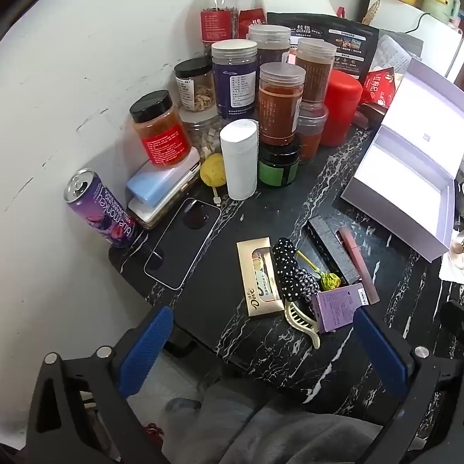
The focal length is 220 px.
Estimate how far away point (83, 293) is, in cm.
30.2
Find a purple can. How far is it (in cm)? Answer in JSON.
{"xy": [86, 193], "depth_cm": 19.4}
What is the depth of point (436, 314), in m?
0.28
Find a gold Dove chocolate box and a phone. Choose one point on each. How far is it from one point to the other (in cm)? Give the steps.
Gold Dove chocolate box: at (258, 274), depth ≈ 26.8 cm
Phone: at (179, 247), depth ≈ 31.6 cm
Offset in the image plane ≈ 12.4 cm
Depth offset = 31.6 − 26.8 = 4.8 cm
Distance = √(offset in the image plane² + depth offset²) = √(12.4² + 4.8²) = 13.3 cm
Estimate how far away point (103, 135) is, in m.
0.21
